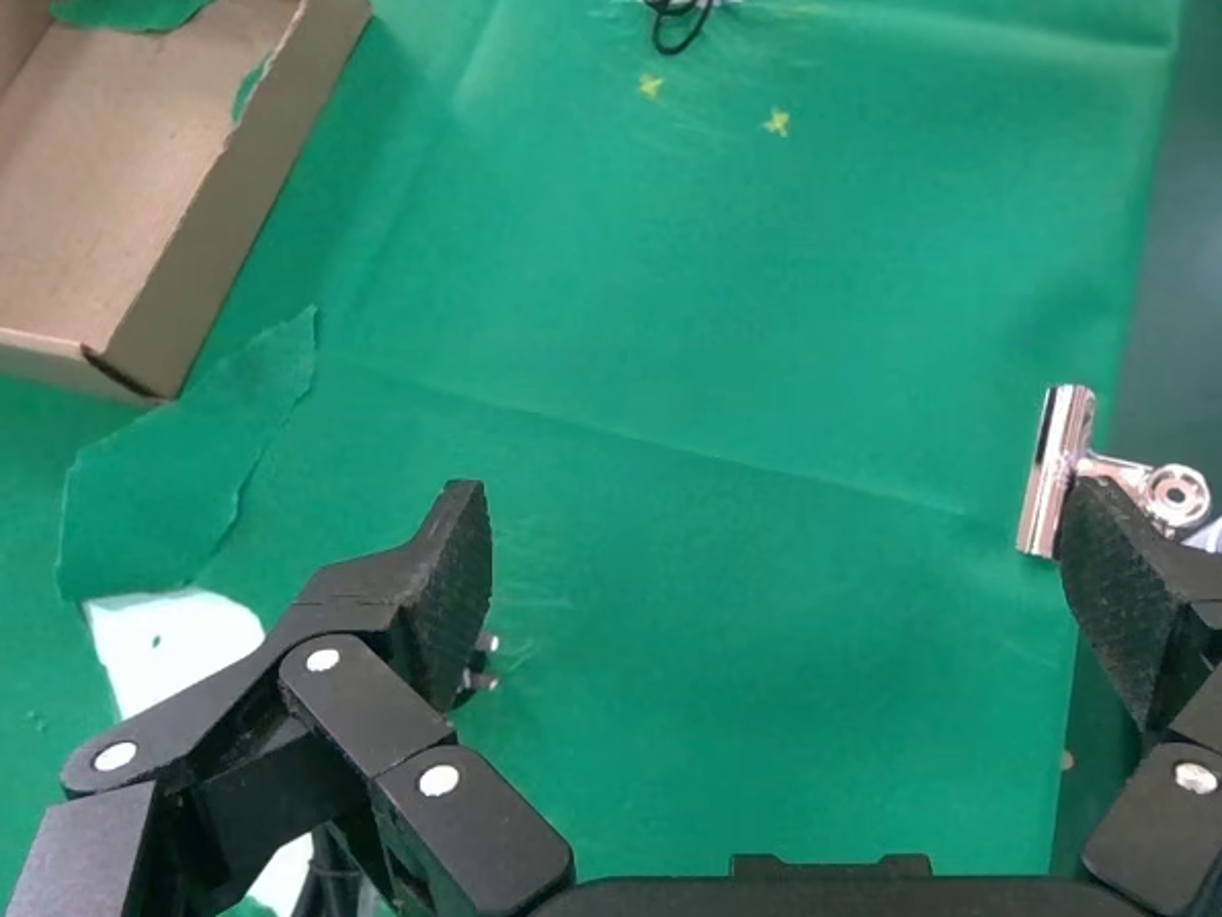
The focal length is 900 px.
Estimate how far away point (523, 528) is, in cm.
36.9
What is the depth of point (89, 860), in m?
0.079
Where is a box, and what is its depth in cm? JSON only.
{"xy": [66, 181], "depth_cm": 43.7}
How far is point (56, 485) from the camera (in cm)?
38.0
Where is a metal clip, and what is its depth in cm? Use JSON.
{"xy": [1171, 493], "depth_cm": 36.5}
